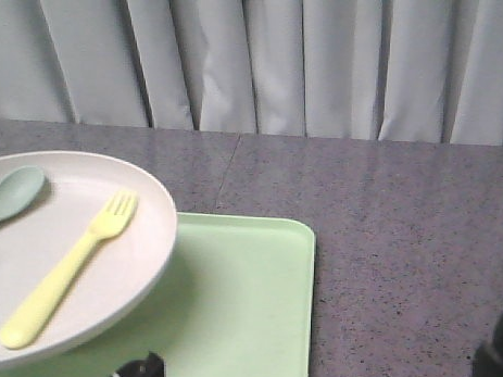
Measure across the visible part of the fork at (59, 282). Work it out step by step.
Physical size ≈ 15.6 cm
Edges: (6, 347), (135, 192)
Size in the image = √((135 − 6)² + (347 − 192)²) = 202 px
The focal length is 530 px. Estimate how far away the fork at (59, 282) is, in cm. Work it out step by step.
Depth = focal length × physical size / size in the image = 530 × 15.6 / 202 = 40.9 cm
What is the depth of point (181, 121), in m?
0.76
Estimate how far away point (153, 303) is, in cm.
44.3
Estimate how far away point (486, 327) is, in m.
0.44
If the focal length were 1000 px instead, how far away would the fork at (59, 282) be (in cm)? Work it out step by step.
Depth = focal length × physical size / size in the image = 1000 × 15.6 / 202 = 77.2 cm
